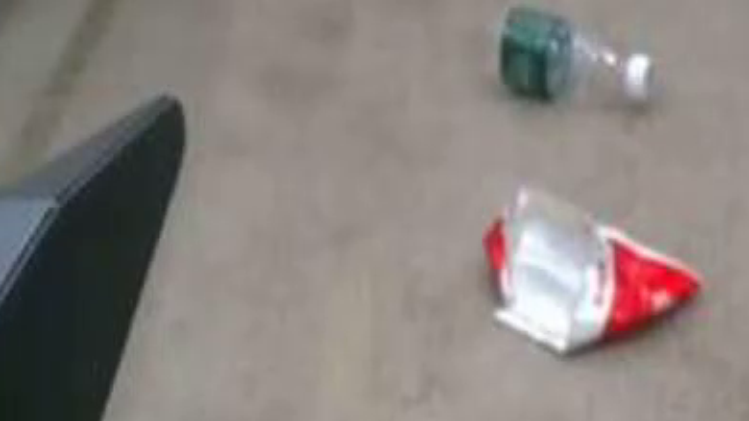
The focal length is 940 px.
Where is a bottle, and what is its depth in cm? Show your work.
Pixel: (550, 58)
Endpoints: (500, 53), (649, 59)
Span in pixels = sqrt((649 - 500)^2 + (59 - 53)^2) = 149 px
Actual span: about 14.4 cm
Distance = focal length * actual span / span in pixels = 940 * 14.4 / 149 = 90.8 cm
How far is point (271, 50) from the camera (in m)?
1.062
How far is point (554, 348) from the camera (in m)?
0.671
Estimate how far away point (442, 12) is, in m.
1.093
